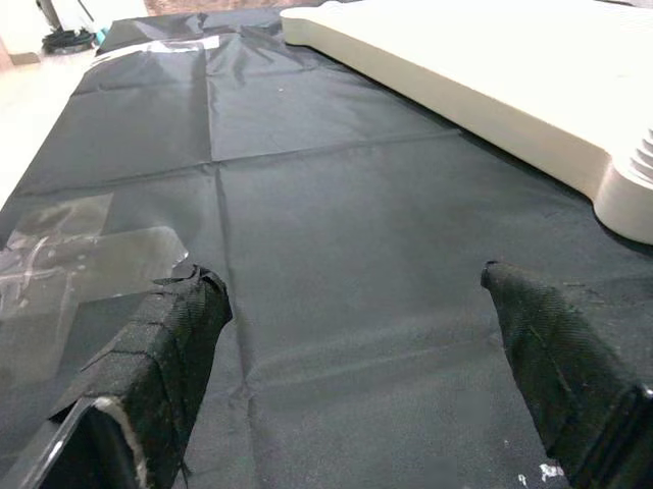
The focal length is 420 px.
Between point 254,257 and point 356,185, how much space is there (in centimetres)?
9.9

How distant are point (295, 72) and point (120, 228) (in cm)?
31.0

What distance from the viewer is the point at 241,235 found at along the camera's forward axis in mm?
265

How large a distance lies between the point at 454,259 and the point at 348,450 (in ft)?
0.415

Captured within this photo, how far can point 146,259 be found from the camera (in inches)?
9.84

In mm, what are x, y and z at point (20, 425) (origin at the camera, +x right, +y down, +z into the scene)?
(-127, 73, 172)

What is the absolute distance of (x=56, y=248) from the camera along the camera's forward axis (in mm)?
260

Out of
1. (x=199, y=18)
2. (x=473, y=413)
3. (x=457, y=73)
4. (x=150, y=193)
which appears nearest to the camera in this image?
(x=473, y=413)

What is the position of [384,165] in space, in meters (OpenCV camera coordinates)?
(0.041, -0.064, 0.326)

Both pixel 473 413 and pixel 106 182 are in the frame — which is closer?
pixel 473 413

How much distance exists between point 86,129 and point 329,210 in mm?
268

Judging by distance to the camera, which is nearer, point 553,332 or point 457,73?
point 553,332

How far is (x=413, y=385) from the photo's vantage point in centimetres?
18.2

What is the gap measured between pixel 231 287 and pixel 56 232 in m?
0.134

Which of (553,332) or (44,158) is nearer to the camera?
(553,332)

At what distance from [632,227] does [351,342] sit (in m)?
0.182

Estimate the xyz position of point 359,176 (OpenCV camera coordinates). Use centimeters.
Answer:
(2.1, -5.3, 31.5)

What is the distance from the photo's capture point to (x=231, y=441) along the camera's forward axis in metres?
0.165

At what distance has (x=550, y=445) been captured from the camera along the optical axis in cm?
7.8

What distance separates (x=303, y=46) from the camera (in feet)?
1.891

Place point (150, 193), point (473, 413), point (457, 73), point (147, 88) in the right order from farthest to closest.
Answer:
point (147, 88) > point (457, 73) > point (150, 193) > point (473, 413)

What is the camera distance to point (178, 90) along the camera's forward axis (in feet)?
1.523

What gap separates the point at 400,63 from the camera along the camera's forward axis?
0.416m
